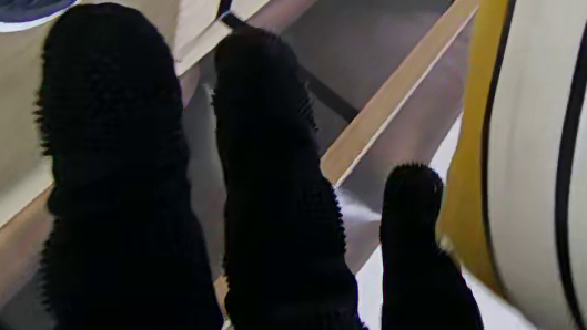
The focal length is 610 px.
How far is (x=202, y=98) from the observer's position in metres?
0.54

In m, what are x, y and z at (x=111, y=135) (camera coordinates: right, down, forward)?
(-0.024, -0.004, 0.090)

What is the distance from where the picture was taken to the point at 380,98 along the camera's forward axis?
0.974ft

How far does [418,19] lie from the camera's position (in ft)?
1.96

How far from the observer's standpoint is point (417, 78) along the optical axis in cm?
30.5

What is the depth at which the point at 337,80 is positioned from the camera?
0.55 meters

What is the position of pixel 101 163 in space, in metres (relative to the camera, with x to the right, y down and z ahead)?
(-0.025, -0.001, 0.090)

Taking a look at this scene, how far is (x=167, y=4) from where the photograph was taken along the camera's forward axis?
434mm

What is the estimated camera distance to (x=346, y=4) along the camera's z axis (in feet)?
1.93

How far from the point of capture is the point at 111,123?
0.09 m

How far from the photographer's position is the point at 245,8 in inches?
21.34
